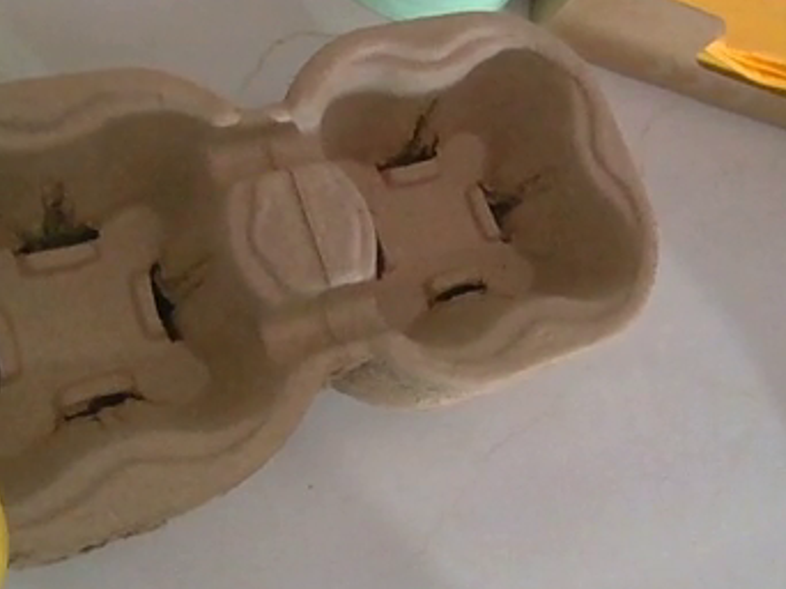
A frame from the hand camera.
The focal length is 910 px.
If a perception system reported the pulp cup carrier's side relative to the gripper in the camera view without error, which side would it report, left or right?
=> Left.
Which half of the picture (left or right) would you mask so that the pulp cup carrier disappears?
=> Left.
